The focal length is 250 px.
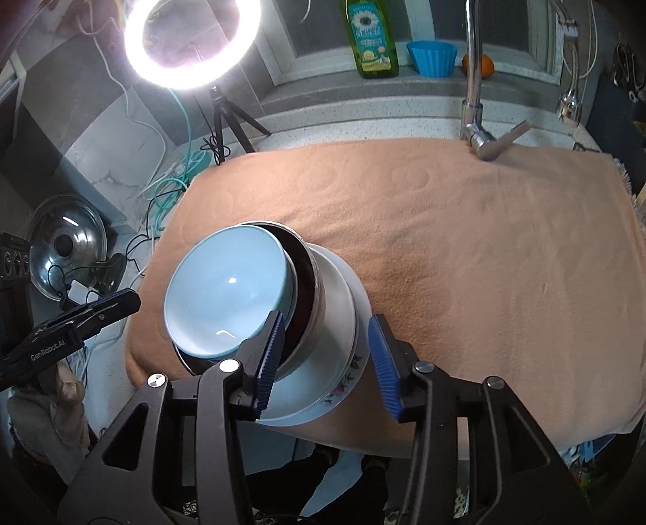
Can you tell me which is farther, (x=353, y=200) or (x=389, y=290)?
(x=353, y=200)

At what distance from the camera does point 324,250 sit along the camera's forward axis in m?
0.264

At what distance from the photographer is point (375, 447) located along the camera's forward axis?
180mm

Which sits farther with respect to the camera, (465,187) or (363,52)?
(363,52)

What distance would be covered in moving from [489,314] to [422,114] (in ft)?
1.372

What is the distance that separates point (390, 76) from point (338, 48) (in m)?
0.163

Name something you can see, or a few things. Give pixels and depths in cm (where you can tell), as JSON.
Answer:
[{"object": "pot lid", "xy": [67, 255]}, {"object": "tripod", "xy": [220, 117]}, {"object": "tap", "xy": [475, 101], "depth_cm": 26.1}, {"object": "orange towel", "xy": [485, 250], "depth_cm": 23.8}, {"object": "flowered plate", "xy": [357, 364], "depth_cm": 20.6}, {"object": "light blue bowl", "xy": [226, 291], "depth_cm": 18.0}]

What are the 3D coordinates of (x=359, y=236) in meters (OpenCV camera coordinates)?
(0.044, -0.023, 0.293)

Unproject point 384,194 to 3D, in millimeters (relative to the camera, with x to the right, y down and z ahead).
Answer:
(82, -81, 315)

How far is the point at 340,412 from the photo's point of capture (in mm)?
206

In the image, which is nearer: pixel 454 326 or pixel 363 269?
pixel 454 326

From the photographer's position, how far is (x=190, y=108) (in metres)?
0.523

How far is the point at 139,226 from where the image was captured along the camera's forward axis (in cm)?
55.0

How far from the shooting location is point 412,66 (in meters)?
0.413

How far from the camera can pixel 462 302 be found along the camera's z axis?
0.223m

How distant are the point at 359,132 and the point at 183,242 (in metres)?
0.398

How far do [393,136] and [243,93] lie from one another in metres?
0.356

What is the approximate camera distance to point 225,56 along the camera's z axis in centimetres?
31.6
